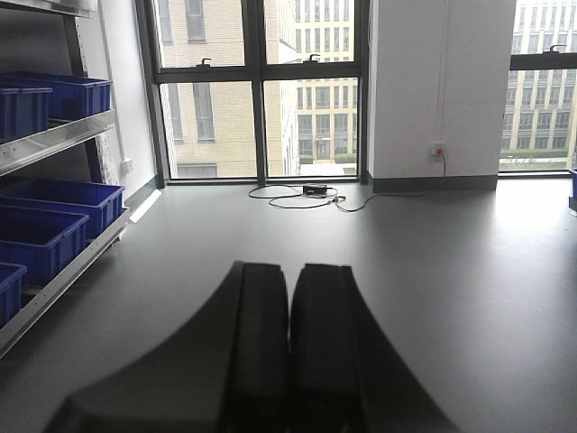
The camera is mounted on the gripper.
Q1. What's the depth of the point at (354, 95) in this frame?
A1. Around 3.191 m

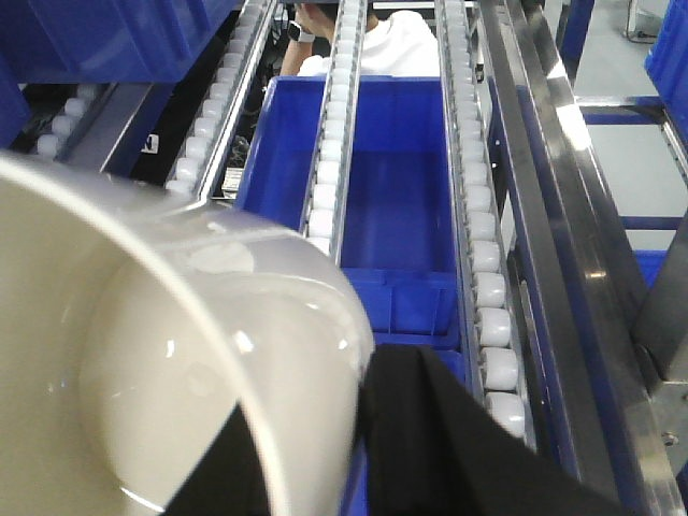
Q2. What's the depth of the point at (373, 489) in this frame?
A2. Around 0.079 m

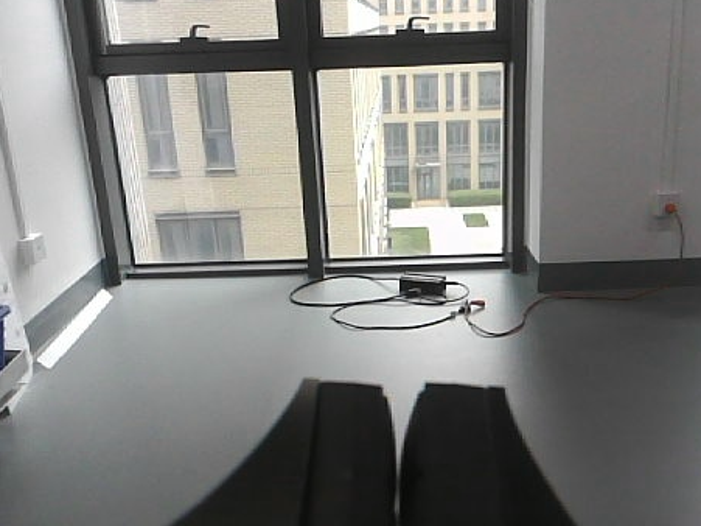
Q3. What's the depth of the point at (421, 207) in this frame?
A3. Around 2.924 m

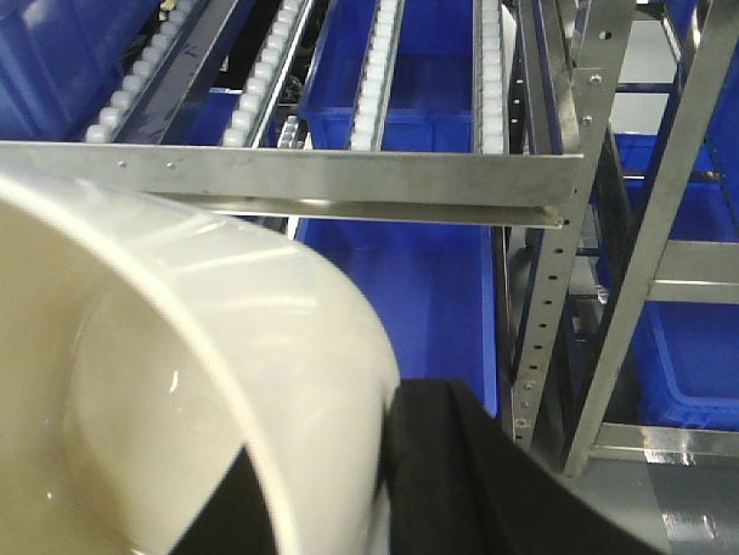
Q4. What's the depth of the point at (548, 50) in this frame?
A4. Around 0.706 m

